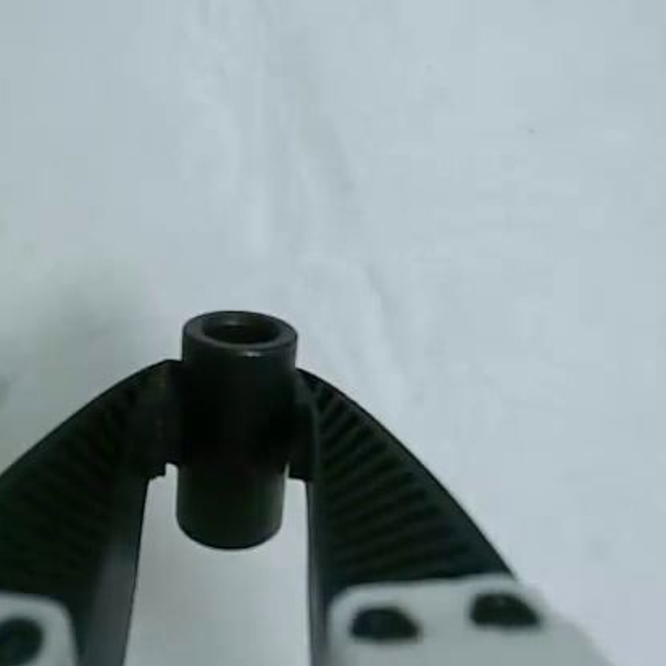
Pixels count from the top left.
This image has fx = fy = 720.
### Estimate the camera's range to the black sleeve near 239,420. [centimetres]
~12.4 centimetres

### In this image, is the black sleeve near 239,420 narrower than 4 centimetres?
yes

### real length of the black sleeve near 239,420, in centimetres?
~4.3 centimetres

